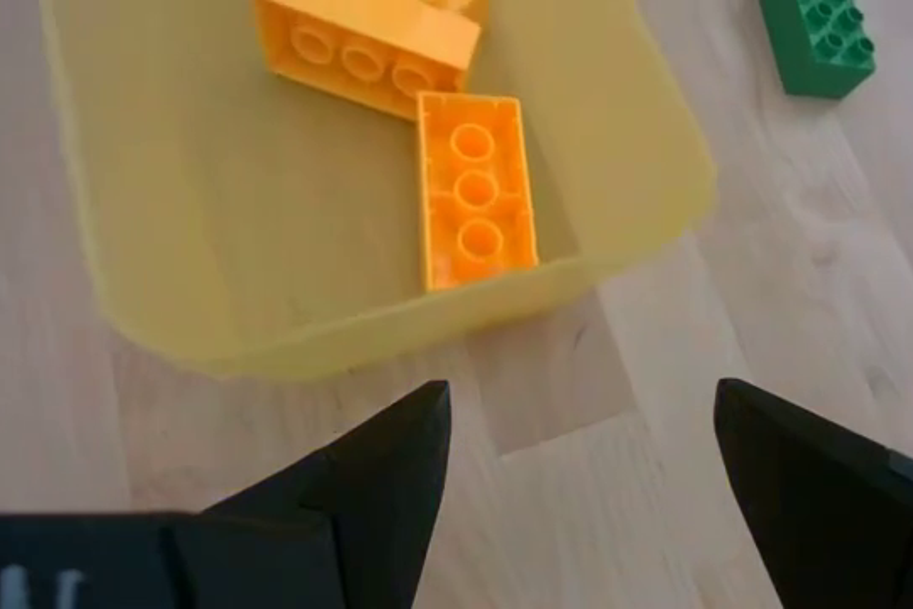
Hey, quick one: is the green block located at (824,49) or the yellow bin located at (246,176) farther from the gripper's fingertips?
The green block.
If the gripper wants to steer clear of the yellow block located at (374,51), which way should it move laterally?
Right.
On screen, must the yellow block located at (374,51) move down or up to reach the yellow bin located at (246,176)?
Down.
